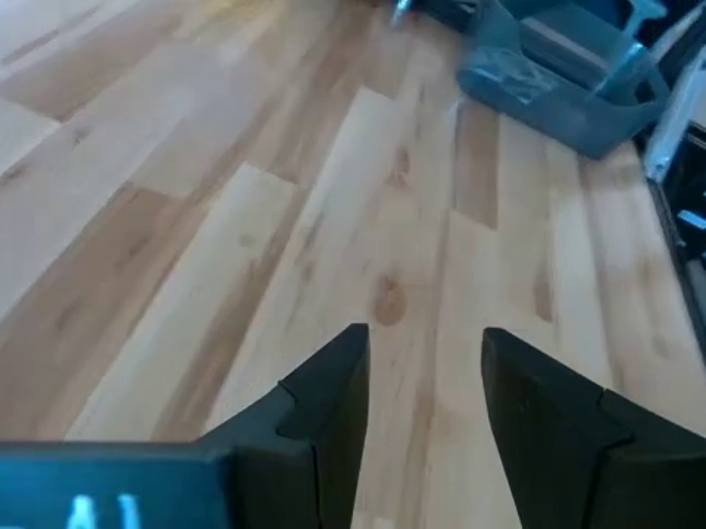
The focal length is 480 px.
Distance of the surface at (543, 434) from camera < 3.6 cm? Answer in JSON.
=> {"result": false}
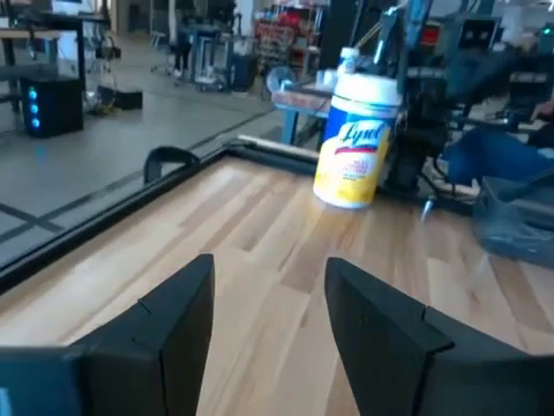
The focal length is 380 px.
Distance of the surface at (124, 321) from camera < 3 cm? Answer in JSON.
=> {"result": false}
